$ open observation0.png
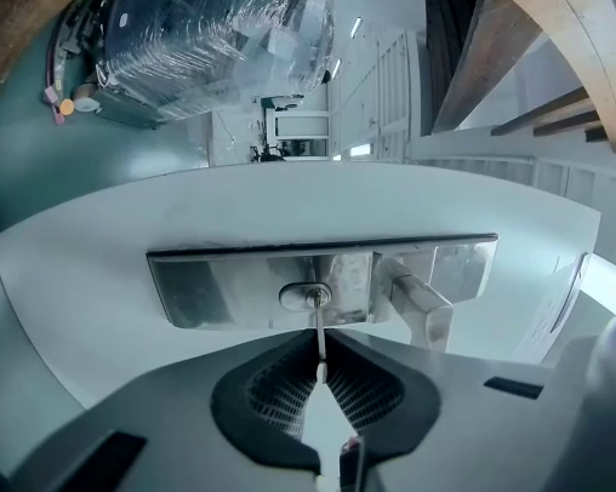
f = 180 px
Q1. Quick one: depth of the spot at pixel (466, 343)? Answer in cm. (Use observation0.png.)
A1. 20.9 cm

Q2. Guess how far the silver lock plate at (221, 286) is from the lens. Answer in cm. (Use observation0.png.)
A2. 13.7 cm

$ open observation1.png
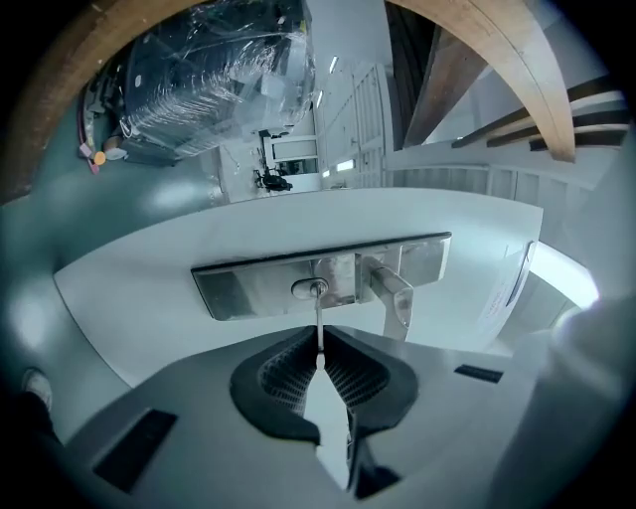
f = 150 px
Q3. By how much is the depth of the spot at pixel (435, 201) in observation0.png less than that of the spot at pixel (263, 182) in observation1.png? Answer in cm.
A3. 335.6 cm

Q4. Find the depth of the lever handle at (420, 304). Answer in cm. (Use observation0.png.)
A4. 12.2 cm

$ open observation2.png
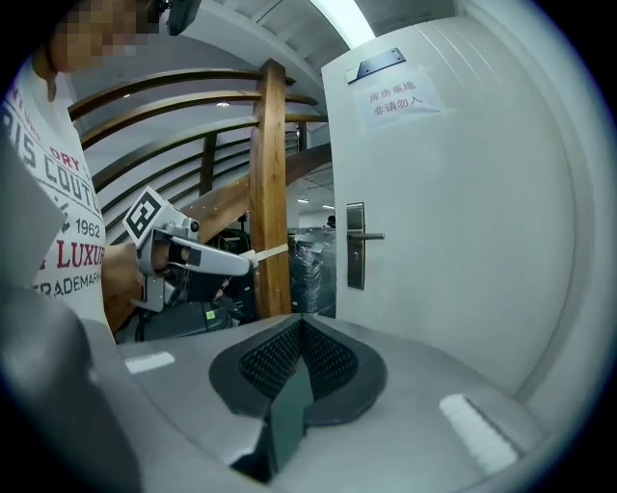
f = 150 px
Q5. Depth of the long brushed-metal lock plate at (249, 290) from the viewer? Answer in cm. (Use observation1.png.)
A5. 14.8 cm

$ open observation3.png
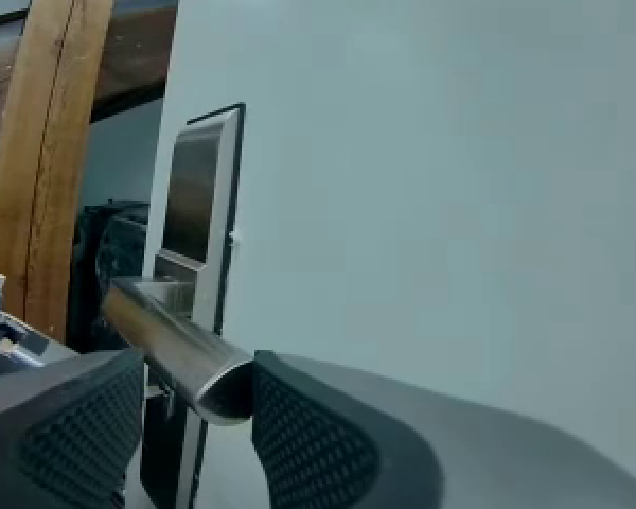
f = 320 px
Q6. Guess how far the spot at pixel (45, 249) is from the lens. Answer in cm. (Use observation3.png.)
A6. 41.2 cm

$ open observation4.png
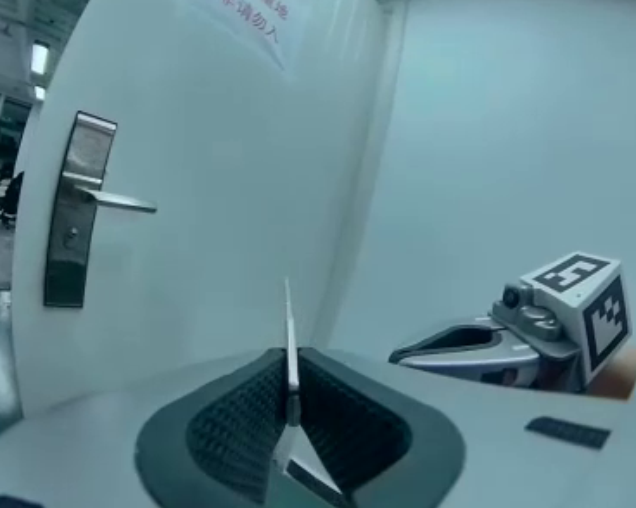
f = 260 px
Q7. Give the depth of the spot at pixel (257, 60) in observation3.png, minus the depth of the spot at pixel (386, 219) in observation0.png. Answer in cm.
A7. 5.1 cm

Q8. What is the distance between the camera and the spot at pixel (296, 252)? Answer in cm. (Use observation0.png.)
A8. 13.2 cm

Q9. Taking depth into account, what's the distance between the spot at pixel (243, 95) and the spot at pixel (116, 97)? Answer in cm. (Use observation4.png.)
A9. 27.9 cm

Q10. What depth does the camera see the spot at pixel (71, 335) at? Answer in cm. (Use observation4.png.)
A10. 36.0 cm

